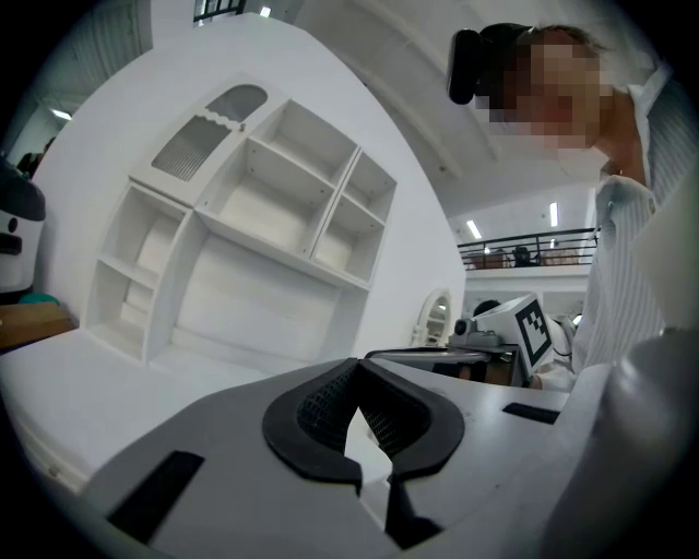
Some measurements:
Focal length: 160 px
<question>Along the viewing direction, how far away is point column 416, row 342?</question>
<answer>That's 1.244 m.</answer>
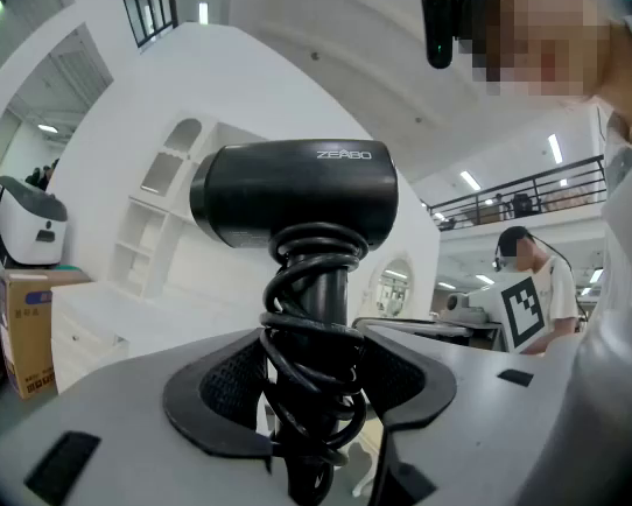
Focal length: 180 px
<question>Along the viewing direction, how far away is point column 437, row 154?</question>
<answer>That's 3.825 m.</answer>
